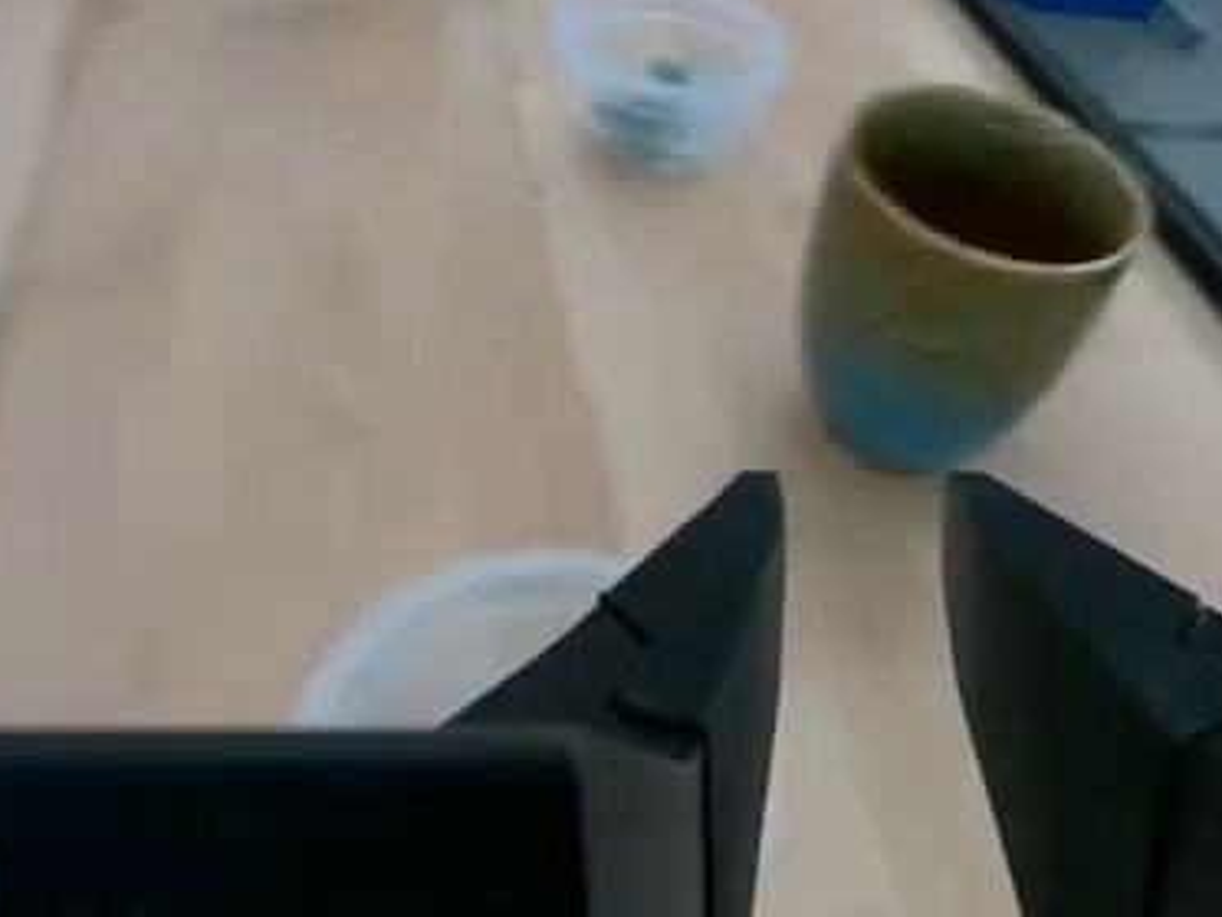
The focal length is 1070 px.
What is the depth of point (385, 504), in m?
0.331
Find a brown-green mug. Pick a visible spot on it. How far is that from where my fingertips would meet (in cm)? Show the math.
Where the fingertips would meet: at (857, 515), depth ≈ 10.9 cm
Brown-green mug: at (987, 211), depth ≈ 38.7 cm
Ahead = object depth - fingertip depth = 38.7 - 10.9 = 27.8 cm
Right of the fingertips ≈ 7.4 cm
Down from the fingertips ≈ -6.3 cm
Distance = sqrt(ahead^2 + right^2 + down^2) = sqrt(27.8^2 + 7.4^2 + (-6.3)^2) = 29.4 cm
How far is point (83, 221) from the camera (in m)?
0.394
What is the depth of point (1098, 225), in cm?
34.9
